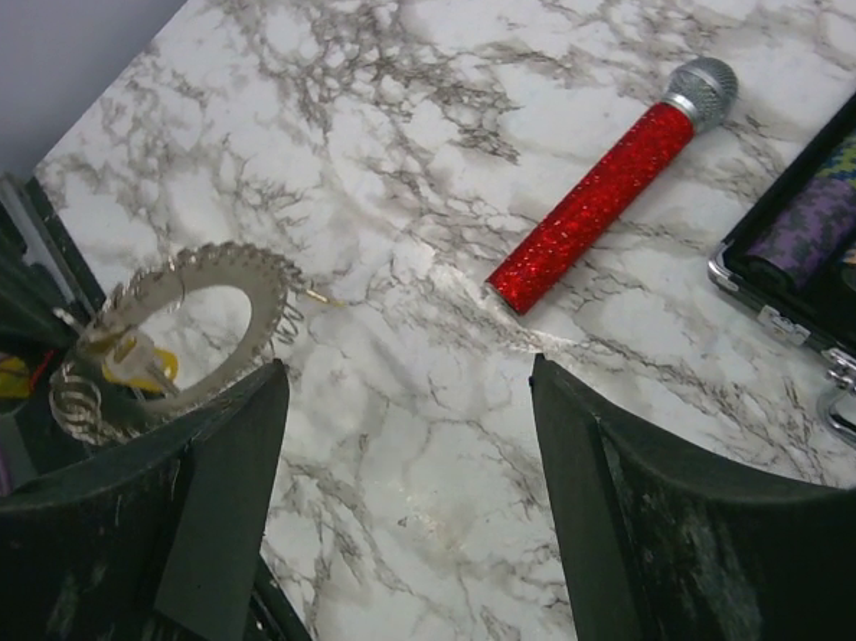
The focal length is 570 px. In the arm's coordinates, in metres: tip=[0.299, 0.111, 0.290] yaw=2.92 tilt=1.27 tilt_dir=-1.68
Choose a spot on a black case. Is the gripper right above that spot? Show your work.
Black case: at (842, 324)
Spot straight below the gripper: (560, 466)
Offset right in the image ~ 0.177 m
Offset up in the image ~ 0.071 m
Image right, in the arm's axes = (cos(yaw), sin(yaw)) = (cos(2.92), sin(2.92)) = (-0.976, 0.220)
Image up, in the arm's axes = (-sin(yaw), cos(yaw)) = (-0.220, -0.976)
Move = offset right * image right + offset up * image up = 0.177 * (-0.976, 0.220) + 0.071 * (-0.220, -0.976) = (-0.188, -0.030) m
Target = tip + move = (0.299, 0.111) + (-0.188, -0.030) = (0.111, 0.081) m
Length of the move = sqrt((-0.188)**2 + (-0.030)**2) = 0.190 m
Lined up (within 0.02 m)? 0.190 >= 0.02, so no
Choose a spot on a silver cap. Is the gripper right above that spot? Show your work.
Silver cap: at (702, 92)
Spot straight below the gripper: (560, 466)
Offset right in the image ~ 0.128 m
Offset up in the image ~ 0.241 m
Image right, in the arm's axes = (cos(yaw), sin(yaw)) = (cos(2.92), sin(2.92)) = (-0.976, 0.220)
Image up, in the arm's axes = (-sin(yaw), cos(yaw)) = (-0.220, -0.976)
Move = offset right * image right + offset up * image up = 0.128 * (-0.976, 0.220) + 0.241 * (-0.220, -0.976) = (-0.178, -0.207) m
Target = tip + move = (0.299, 0.111) + (-0.178, -0.207) = (0.121, -0.096) m
Length of the move = sqrt((-0.178)**2 + (-0.207)**2) = 0.273 m
Lined up (within 0.02 m)? 0.273 >= 0.02, so no
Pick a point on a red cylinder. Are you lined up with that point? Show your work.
Red cylinder: at (587, 212)
Spot straight below the gripper: (560, 466)
Offset right in the image ~ 0.040 m
Offset up in the image ~ 0.170 m
Image right, in the arm's axes = (cos(yaw), sin(yaw)) = (cos(2.92), sin(2.92)) = (-0.976, 0.220)
Image up, in the arm's axes = (-sin(yaw), cos(yaw)) = (-0.220, -0.976)
Move = offset right * image right + offset up * image up = 0.040 * (-0.976, 0.220) + 0.170 * (-0.220, -0.976) = (-0.076, -0.157) m
Target = tip + move = (0.299, 0.111) + (-0.076, -0.157) = (0.223, -0.046) m
Length of the move = sqrt((-0.076)**2 + (-0.157)**2) = 0.174 m
Lined up (within 0.02 m)? 0.174 >= 0.02, so no
